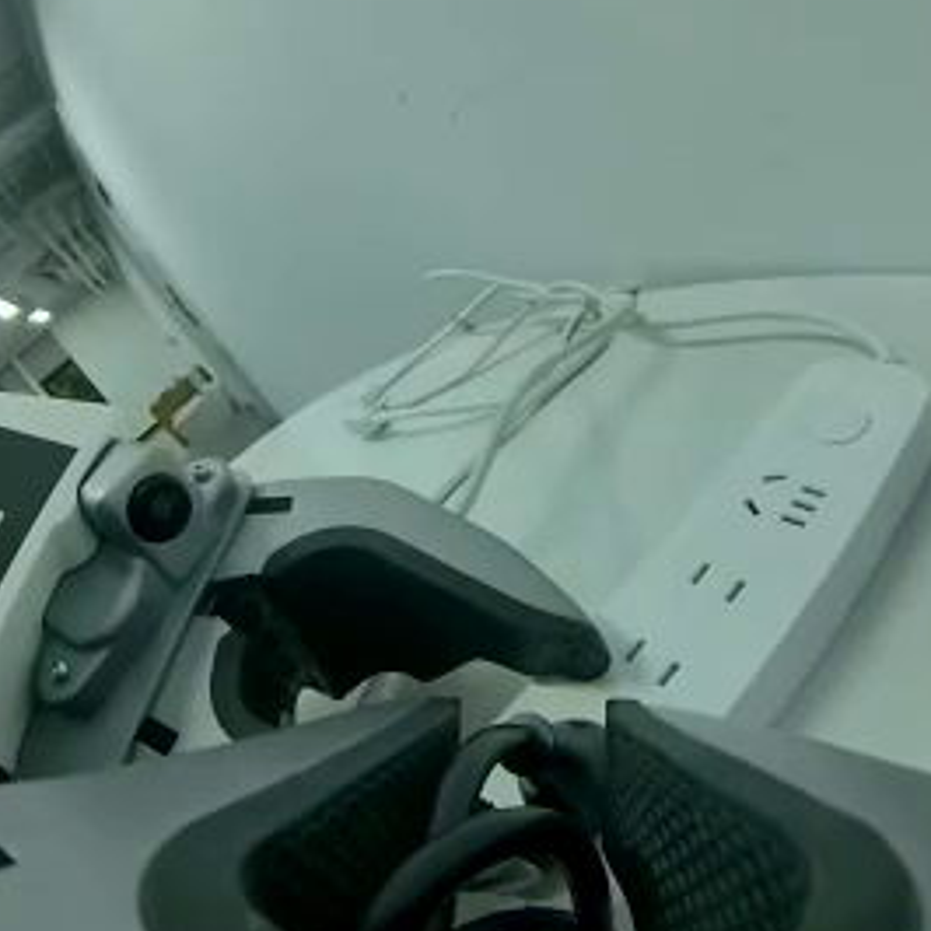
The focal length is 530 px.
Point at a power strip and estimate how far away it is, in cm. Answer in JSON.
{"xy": [789, 495], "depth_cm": 15.8}
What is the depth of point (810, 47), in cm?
20.9
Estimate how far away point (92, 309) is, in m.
3.457
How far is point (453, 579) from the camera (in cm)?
13.6
